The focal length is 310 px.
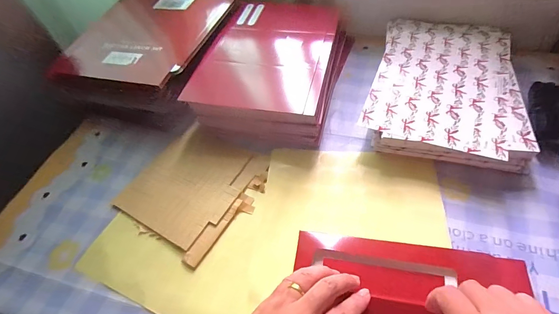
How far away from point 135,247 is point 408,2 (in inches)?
22.37

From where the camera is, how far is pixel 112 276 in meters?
0.362

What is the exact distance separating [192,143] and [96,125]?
172 mm

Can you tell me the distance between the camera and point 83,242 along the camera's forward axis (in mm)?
392

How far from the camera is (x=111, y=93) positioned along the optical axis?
20.32 inches

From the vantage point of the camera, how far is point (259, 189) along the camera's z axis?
39.9cm

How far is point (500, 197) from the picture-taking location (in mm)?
346

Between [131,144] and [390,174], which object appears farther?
[131,144]

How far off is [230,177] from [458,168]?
0.960ft

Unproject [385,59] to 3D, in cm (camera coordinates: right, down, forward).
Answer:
(16.3, -14.8, 45.6)

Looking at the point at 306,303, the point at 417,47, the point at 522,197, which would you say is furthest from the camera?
the point at 417,47

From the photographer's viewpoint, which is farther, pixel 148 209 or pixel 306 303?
pixel 148 209

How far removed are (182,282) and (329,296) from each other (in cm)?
17.0

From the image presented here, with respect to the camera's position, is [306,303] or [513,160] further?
[513,160]

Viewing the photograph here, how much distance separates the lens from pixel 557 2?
429 millimetres

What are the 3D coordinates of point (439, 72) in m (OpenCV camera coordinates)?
(0.231, -0.122, 0.426)

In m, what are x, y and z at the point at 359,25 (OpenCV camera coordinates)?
(0.150, -0.244, 0.557)

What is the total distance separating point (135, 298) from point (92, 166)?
21.6 cm

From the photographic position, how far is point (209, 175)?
419 millimetres

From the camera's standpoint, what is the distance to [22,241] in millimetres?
403

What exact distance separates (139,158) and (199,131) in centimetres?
9.1

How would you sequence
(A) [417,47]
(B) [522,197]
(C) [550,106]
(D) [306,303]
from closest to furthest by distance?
(D) [306,303] < (B) [522,197] < (C) [550,106] < (A) [417,47]

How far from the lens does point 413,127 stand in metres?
0.374
